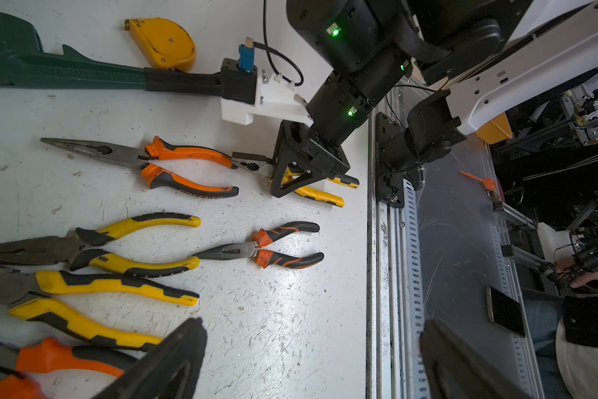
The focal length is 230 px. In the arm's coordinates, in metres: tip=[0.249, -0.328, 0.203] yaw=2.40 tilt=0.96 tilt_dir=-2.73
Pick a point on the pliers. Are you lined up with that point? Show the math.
Pliers: pixel (114, 154)
Going straight down, the gripper lands at: (227, 309)
Error right in the picture ≈ -0.127 m
Error up in the picture ≈ 0.132 m
Picture right, in the arm's axes = (cos(yaw), sin(yaw)) = (cos(2.40), sin(2.40)) = (-0.737, 0.675)
Picture up, in the arm's axes = (-sin(yaw), cos(yaw)) = (-0.675, -0.737)
Move = error right · picture right + error up · picture up = -0.127 · (-0.737, 0.675) + 0.132 · (-0.675, -0.737) = (0.004, -0.183) m
Target = tip + move = (0.249, -0.328) + (0.004, -0.183) = (0.253, -0.511) m
Length of the move = √(0.004² + (-0.183)²) = 0.183 m
Lined up (within 0.02 m)? 0.183 ≥ 0.02, so no
